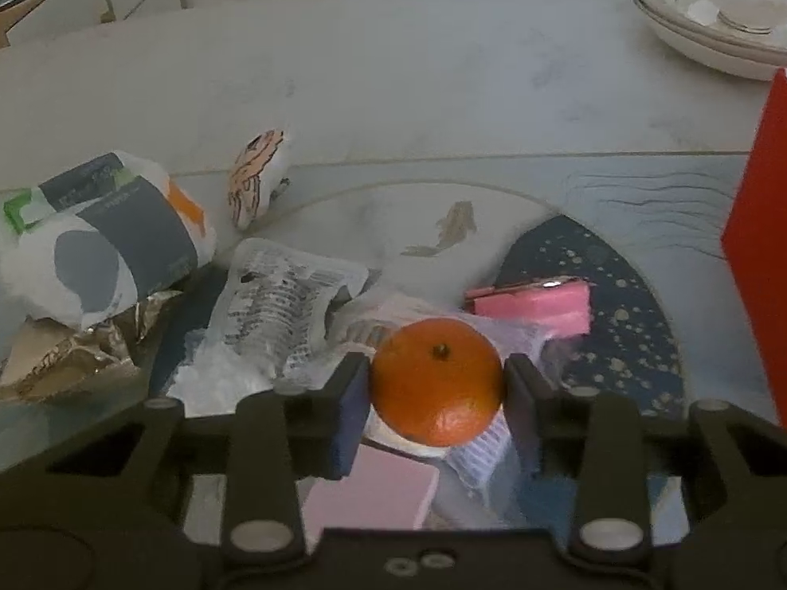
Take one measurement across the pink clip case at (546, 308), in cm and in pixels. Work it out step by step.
Real span ≈ 5.0 cm
Edges: (468, 310), (590, 307)
Span in pixels = sqrt((590 - 468)^2 + (310 - 307)^2) = 122 px
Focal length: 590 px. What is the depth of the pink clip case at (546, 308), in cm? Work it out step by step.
Distance = focal length * real span / span in pixels = 590 * 5.0 / 122 = 24.2 cm
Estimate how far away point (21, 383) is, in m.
0.19
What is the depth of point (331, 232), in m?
0.30
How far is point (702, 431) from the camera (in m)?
0.08
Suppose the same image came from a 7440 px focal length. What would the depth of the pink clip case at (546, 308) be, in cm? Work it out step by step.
Distance = focal length * real span / span in pixels = 7440 * 5.0 / 122 = 304.9 cm
